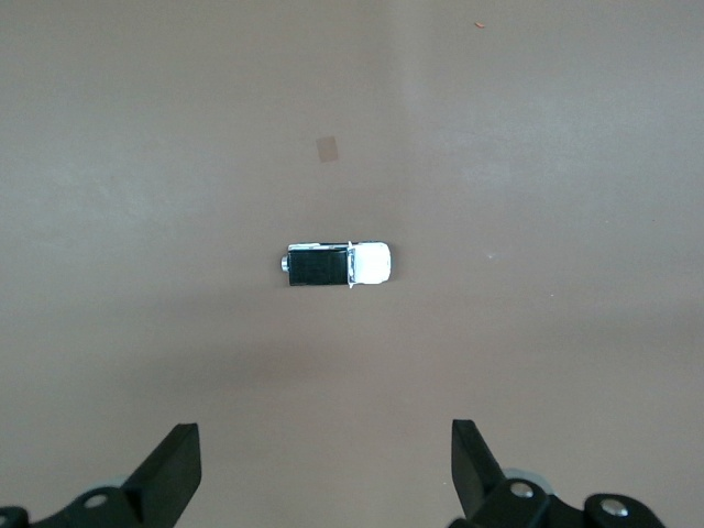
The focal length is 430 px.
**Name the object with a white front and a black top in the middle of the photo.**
A toy car

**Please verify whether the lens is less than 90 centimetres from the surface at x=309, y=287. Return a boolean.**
True

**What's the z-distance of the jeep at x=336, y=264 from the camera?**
Approximately 51.5 centimetres

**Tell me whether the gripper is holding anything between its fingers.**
No, the gripper isn't holding anything.

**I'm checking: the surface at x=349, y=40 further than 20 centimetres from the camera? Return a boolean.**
True

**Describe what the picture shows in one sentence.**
A small black and white toy vehicle sits on a plain greyish-beige surface, with two black gripper fingers visible at the bottom edge.

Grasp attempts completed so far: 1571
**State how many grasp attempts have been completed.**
1571 grasp attempts

